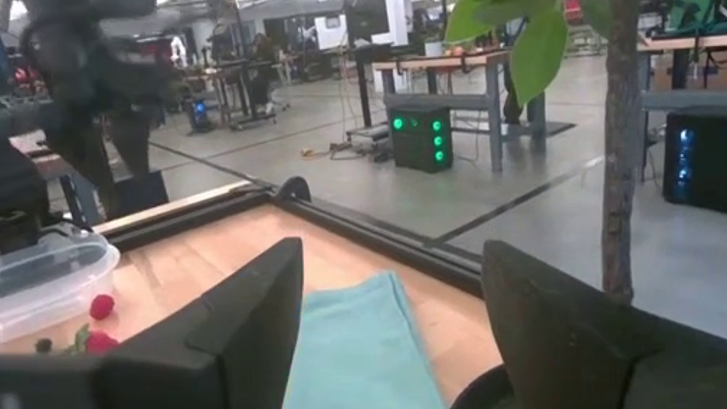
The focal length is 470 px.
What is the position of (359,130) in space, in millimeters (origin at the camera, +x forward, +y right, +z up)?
(4440, -43, 707)

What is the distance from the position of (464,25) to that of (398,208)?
2.853 metres

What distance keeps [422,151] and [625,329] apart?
3.583 metres

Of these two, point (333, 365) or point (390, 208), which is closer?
point (333, 365)

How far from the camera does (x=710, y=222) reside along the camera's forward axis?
2.418 meters

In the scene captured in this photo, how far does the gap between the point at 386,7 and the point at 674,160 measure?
2280 millimetres

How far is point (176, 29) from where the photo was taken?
4.450 meters

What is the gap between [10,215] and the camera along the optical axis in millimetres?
607

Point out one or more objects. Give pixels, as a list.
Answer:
- table [393, 261]

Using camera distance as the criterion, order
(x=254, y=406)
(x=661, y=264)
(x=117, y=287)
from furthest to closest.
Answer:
(x=661, y=264)
(x=117, y=287)
(x=254, y=406)

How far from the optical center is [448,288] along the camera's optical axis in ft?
1.621

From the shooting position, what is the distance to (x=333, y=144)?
4.510m

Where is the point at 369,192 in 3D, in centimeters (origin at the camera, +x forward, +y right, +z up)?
(337.4, 3.9, 9.0)

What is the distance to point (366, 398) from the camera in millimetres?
343

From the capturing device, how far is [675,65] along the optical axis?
2997 millimetres

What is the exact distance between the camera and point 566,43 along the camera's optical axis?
16.2 centimetres

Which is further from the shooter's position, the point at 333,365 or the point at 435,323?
the point at 435,323

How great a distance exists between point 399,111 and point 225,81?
2.021 meters
